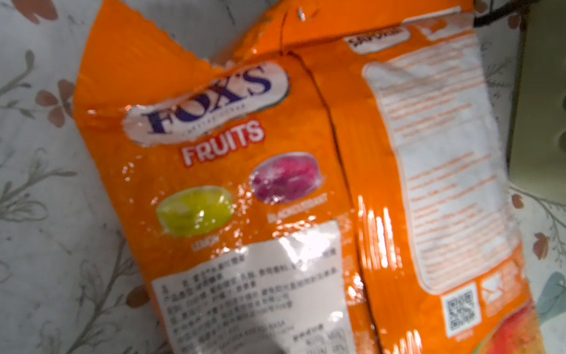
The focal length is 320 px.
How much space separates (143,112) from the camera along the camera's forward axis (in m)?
0.075

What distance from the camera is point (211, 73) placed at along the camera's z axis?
0.079m

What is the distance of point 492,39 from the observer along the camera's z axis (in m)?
0.167

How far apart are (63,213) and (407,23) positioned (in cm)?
11.2

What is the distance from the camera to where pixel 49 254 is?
0.251 feet

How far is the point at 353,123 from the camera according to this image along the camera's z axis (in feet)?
0.290

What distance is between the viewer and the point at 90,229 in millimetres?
82

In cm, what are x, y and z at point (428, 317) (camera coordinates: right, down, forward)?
(3.8, 3.6, 9.5)

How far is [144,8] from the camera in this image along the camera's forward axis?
0.305ft

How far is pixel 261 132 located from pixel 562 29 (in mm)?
149

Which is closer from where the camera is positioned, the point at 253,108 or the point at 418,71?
the point at 253,108

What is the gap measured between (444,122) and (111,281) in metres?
0.103

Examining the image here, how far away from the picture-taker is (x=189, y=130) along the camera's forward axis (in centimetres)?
7.6

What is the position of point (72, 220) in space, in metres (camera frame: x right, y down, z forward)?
(-0.058, 0.011, 0.080)

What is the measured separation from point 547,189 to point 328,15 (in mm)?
129

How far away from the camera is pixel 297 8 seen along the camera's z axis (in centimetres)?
8.6

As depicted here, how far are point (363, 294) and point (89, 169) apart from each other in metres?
0.081

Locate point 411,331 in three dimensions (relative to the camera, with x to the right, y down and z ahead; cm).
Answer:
(3.4, 3.9, 9.3)

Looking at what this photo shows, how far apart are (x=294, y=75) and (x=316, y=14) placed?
1.6 cm
